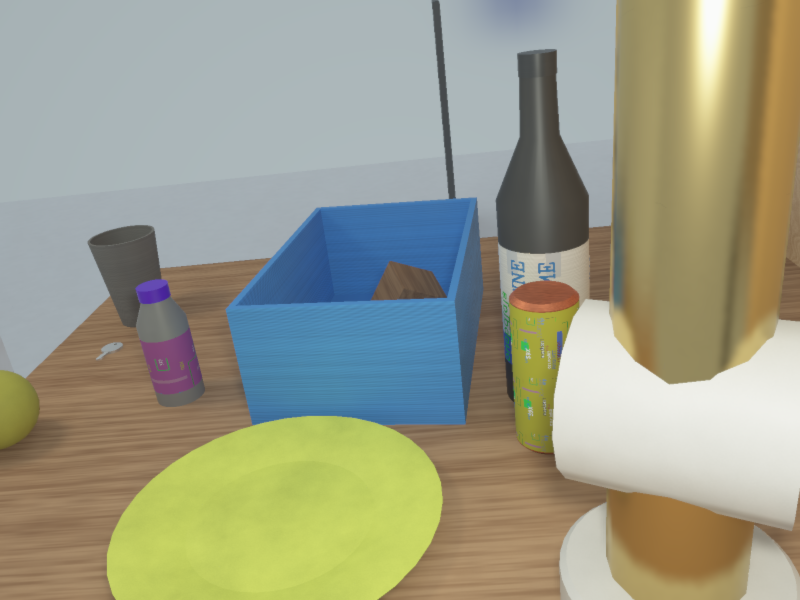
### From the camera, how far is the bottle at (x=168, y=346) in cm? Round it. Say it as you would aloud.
sixty-eight centimetres

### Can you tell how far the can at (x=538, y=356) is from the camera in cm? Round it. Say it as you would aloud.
fifty-three centimetres

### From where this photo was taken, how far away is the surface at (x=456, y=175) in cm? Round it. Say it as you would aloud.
four hundred fifty-six centimetres

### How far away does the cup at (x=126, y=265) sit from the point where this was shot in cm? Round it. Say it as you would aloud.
eighty-six centimetres

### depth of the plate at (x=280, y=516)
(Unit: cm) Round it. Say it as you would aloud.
fifty-three centimetres

